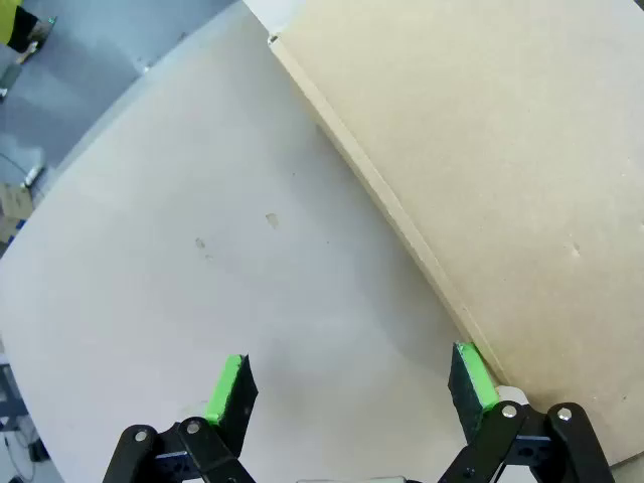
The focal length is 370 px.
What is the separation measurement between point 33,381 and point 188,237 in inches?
10.42

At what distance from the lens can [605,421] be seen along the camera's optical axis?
0.099m

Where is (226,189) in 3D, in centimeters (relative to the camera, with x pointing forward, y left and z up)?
(26.6, 7.2, 4.3)

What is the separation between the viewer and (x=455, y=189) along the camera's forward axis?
4.80 inches

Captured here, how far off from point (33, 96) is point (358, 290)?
2.371 m

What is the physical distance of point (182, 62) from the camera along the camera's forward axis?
0.291 metres

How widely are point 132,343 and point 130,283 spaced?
0.050 meters

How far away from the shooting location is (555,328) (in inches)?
4.27

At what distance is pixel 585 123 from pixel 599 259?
1.73 inches

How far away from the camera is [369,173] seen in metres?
0.141

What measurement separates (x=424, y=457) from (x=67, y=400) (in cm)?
32.8

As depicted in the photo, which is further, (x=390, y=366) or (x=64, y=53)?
(x=64, y=53)

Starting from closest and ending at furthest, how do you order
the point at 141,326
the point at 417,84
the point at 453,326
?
1. the point at 417,84
2. the point at 453,326
3. the point at 141,326

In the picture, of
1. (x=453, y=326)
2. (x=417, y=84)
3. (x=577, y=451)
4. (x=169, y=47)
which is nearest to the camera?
(x=577, y=451)

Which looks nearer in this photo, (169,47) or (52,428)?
(52,428)

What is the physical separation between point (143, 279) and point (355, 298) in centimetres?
17.0

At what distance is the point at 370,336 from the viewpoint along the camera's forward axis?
0.233m

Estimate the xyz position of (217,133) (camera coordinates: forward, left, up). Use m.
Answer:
(0.273, 0.083, 0.090)

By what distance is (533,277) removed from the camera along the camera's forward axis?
11.1 cm

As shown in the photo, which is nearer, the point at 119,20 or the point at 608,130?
the point at 608,130

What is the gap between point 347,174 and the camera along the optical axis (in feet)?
0.819

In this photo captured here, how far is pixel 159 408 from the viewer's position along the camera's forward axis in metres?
0.257

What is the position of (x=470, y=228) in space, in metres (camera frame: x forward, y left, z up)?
(0.122, -0.052, 0.006)
